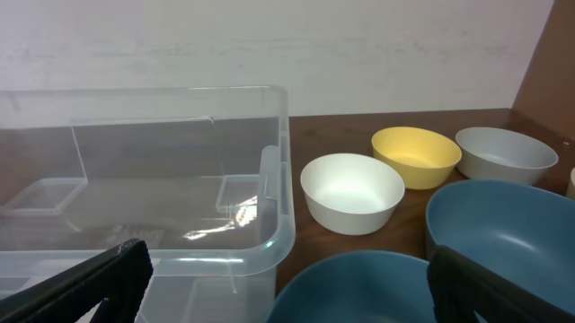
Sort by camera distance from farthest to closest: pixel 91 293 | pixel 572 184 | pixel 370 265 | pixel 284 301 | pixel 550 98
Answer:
pixel 550 98, pixel 572 184, pixel 370 265, pixel 284 301, pixel 91 293

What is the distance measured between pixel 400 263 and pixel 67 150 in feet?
1.410

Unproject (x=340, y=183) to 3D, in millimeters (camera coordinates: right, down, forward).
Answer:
(76, 31, 395)

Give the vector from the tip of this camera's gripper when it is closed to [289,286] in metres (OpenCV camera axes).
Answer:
(0.004, 0.056, 0.113)

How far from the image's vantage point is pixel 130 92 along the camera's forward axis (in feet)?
1.171

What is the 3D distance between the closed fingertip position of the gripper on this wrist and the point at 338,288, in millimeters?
166

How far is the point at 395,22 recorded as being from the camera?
1.734ft

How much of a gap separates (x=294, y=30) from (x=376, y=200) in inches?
13.20

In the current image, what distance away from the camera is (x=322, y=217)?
12.92 inches

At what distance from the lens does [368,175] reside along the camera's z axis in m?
0.388

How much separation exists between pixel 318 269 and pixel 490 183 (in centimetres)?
23.9

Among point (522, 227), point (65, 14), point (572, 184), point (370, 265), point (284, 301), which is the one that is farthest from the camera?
point (65, 14)

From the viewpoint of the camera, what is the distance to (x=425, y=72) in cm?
58.1

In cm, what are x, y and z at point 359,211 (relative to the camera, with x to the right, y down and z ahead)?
(9.3, 6.3, 36.1)

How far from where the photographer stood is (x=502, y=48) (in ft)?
1.872

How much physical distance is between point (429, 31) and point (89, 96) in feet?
1.860

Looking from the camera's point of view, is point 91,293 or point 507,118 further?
point 507,118

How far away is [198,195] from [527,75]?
69.1cm

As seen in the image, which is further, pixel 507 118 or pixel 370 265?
pixel 507 118

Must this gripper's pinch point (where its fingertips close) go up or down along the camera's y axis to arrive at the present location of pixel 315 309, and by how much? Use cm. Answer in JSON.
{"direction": "down", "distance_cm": 8.5}

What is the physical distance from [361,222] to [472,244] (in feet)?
0.399

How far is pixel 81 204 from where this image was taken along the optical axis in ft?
1.247

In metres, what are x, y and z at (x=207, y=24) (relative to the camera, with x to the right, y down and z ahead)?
(-0.134, -0.234, 0.501)

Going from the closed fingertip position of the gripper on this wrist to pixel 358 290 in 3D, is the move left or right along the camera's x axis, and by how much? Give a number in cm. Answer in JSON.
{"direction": "right", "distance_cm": 6.2}

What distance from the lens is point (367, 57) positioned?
55.7 centimetres

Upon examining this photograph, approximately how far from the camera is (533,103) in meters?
0.589

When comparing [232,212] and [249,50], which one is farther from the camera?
[249,50]
